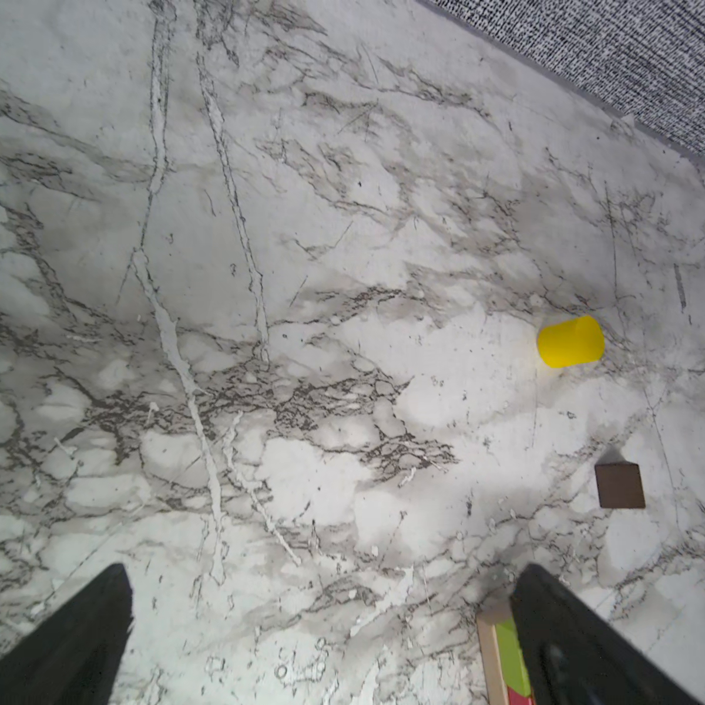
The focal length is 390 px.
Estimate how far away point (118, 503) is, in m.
0.178
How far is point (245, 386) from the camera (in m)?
0.208
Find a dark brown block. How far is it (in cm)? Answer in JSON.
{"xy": [617, 476], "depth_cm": 29.0}
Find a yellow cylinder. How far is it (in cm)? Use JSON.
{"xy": [570, 343], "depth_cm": 27.1}
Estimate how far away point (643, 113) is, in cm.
42.1
